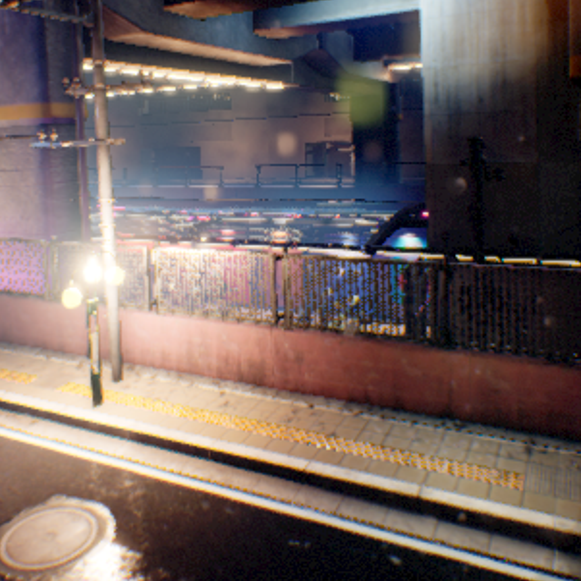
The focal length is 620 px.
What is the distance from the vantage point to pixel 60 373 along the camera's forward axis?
1139 centimetres

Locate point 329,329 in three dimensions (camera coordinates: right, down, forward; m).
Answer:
(0.56, 0.50, 9.79)

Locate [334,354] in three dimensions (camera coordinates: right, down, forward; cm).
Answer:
(64, 88, 990)

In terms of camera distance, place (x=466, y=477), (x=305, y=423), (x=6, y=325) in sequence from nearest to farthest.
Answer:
1. (x=466, y=477)
2. (x=305, y=423)
3. (x=6, y=325)

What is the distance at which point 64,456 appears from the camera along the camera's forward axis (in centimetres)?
902

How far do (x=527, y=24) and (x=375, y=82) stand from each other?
19.2 metres

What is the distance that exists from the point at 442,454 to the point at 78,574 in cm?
451

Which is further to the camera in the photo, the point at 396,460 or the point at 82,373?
the point at 82,373

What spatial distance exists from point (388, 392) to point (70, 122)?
9717 mm

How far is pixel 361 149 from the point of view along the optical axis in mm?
41575

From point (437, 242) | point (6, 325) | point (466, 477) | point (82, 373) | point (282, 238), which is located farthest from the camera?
point (282, 238)

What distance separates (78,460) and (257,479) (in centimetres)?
256

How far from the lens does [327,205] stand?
26672mm

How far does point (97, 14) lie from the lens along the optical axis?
9385 millimetres

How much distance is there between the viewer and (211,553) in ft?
23.3

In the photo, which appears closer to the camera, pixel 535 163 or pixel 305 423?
pixel 305 423

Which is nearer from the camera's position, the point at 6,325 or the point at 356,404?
the point at 356,404

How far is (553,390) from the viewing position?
28.6 ft

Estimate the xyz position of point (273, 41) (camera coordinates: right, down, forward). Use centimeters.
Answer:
(-65, -949, 2214)

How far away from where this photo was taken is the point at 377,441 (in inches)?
350

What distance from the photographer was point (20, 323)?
12703 mm

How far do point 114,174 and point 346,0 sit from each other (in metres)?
50.6

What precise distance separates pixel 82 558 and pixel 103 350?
5.34 metres
